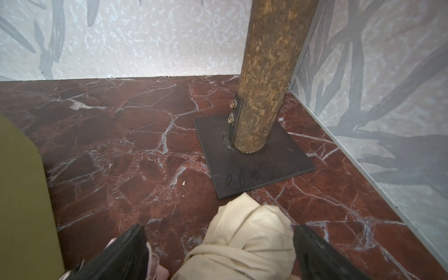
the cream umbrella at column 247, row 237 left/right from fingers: 2 cm right.
